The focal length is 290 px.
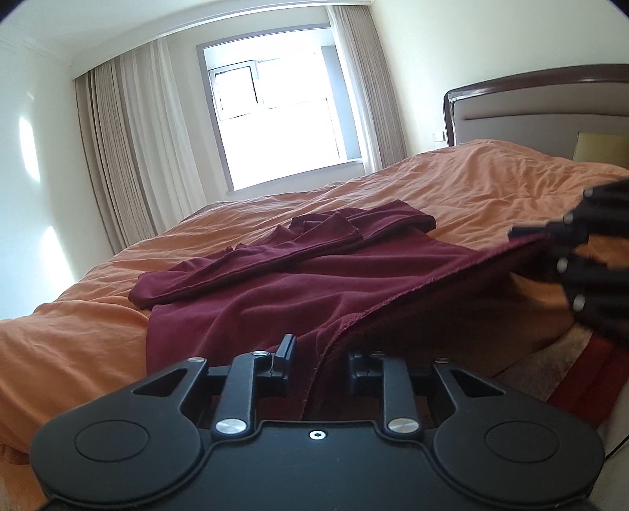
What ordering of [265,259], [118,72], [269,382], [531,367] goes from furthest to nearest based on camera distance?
1. [118,72]
2. [265,259]
3. [531,367]
4. [269,382]

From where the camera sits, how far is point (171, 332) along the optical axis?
0.836 feet

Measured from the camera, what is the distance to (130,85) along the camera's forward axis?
2.023 metres

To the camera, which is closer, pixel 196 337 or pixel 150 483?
pixel 150 483

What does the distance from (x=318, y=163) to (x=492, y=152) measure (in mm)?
2734

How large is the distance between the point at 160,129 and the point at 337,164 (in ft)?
6.060

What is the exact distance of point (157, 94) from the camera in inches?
84.40

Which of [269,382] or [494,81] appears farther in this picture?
[494,81]

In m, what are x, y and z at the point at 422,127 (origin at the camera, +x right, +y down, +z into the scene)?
(0.969, -1.350, 2.411)

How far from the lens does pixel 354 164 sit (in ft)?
9.790

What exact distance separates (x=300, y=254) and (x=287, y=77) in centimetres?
353.7

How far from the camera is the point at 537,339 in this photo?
221mm

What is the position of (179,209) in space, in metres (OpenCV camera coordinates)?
(-1.340, -0.600, 2.561)

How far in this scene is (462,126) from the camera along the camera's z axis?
1687 mm

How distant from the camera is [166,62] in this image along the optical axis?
2.055 meters

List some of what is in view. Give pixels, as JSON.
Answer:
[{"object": "orange bedcover", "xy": [472, 189]}]

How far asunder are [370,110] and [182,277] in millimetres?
2853

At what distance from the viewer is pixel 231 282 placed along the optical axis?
1.188ft
